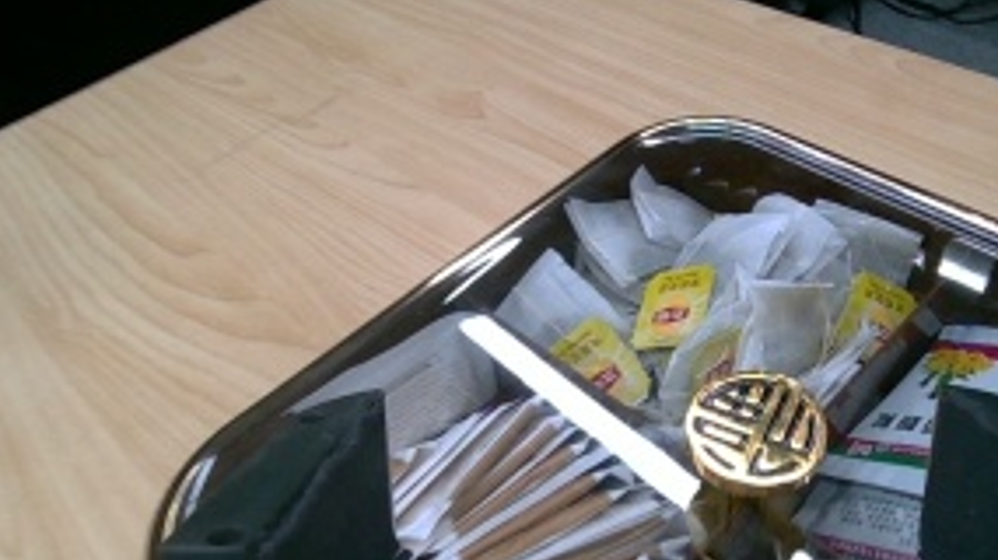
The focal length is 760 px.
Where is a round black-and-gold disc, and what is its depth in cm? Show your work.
Position in the image: (751, 425)
Edge pixels: (688, 434), (824, 434)
Size in the image = 824 - 688 = 136 px
Physical size: about 3.1 cm
Depth = focal length * physical size / size in the image = 760 * 3.1 / 136 = 17.3 cm
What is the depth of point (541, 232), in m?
0.27
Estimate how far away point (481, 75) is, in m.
0.45
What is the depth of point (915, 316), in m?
0.26
